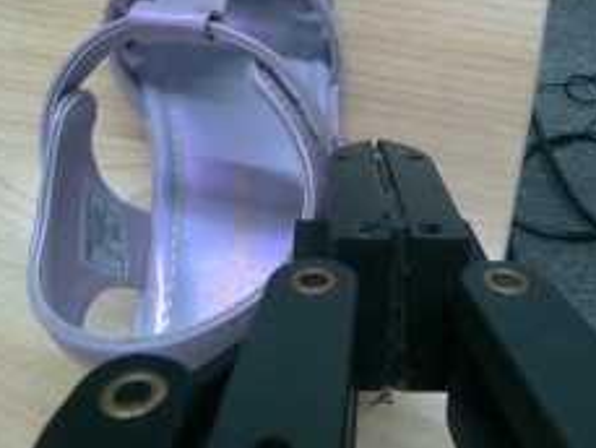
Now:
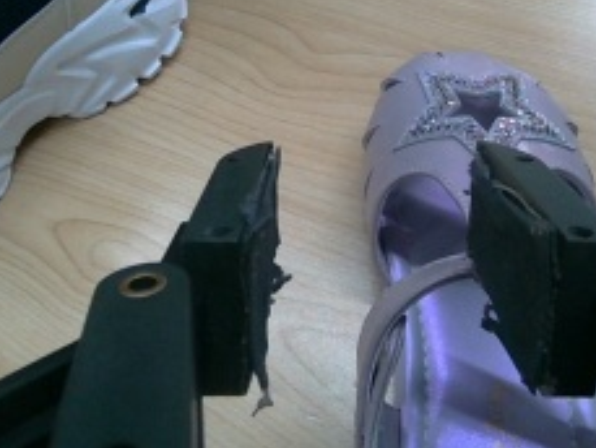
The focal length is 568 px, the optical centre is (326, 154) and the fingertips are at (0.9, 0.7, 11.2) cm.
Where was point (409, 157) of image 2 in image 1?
out of view
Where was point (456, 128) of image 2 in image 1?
out of view
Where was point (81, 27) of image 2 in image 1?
out of view
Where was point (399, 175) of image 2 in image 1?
out of view
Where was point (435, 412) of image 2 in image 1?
[186, 213]
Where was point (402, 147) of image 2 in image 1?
out of view
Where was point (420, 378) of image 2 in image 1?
[171, 184]
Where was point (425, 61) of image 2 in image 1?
out of view
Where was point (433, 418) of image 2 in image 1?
[183, 217]
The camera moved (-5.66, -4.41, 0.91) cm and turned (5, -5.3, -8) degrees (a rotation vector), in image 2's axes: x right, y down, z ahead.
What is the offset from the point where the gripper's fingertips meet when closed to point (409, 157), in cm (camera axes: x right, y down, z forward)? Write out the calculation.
Same point in image 1: out of view, so can't triangulate
Depth ~ 15.3 cm
Right of the camera = (x - centre x) * depth / focal length = (409 - 326) * 15.3 / 568 = 2.2 cm
Down from the camera = (y - centre y) * depth / focal length = (157 - 154) * 15.3 / 568 = 0.1 cm
Offset = (right, down, depth) - fingertips = (2.2, 0.1, 15.3) - (0.9, 0.7, 11.2) = (1.3, -0.6, 4.1) cm
Is that point where the fingertips would close? no
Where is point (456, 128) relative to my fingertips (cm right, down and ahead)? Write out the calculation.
Same point in image 1: out of view, so can't triangulate
Depth ~ 15.6 cm
Right of the camera = (x - centre x) * depth / focal length = (456 - 326) * 15.6 / 568 = 3.6 cm
Down from the camera = (y - centre y) * depth / focal length = (128 - 154) * 15.6 / 568 = -0.7 cm
Offset = (right, down, depth) - fingertips = (3.6, -0.7, 15.6) - (0.9, 0.7, 11.2) = (2.7, -1.4, 4.4) cm
Is that point where the fingertips would close? no
